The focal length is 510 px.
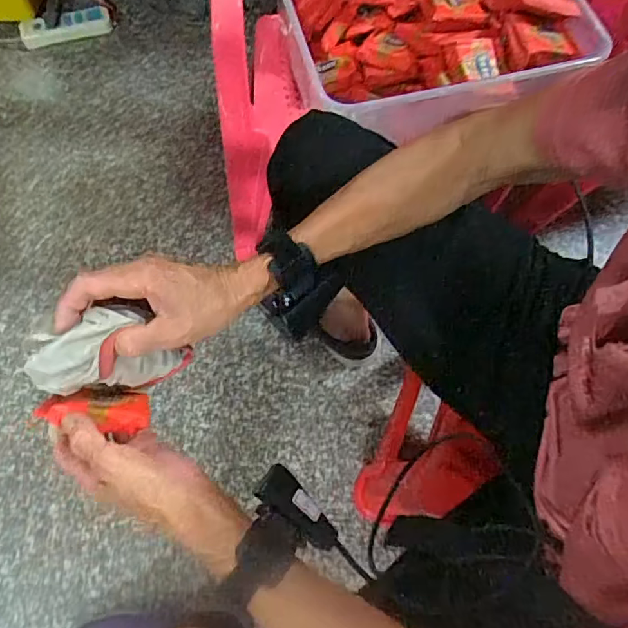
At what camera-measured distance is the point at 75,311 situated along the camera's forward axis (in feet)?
1.21

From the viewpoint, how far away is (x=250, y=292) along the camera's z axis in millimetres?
393

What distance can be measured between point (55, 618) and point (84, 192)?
27.76 inches

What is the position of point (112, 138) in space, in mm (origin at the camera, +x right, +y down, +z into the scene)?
(-420, -365, 995)

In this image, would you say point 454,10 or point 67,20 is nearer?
point 454,10

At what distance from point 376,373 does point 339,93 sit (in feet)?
1.51

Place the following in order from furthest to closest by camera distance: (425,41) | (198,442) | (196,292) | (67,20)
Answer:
(67,20) → (198,442) → (425,41) → (196,292)

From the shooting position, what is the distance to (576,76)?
340 mm

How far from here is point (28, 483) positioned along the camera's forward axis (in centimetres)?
77.7

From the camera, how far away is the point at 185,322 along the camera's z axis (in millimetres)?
371

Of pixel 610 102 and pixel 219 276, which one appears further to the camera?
pixel 219 276

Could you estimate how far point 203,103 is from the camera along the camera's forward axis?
1.04 m

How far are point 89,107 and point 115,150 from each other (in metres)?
0.14

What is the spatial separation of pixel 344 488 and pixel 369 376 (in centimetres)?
18.3

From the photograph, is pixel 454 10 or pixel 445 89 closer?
pixel 445 89

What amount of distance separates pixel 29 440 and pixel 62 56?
81.9 centimetres

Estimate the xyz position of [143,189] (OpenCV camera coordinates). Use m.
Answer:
(-0.338, -0.248, 0.962)

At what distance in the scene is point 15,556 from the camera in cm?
75.5

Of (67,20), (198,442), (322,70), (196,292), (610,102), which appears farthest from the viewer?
(67,20)

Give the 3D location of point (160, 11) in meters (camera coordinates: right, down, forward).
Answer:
(-0.366, -0.723, 1.127)

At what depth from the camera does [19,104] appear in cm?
100.6

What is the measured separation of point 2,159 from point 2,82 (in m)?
0.21

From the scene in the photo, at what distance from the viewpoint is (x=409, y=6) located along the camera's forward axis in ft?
2.19
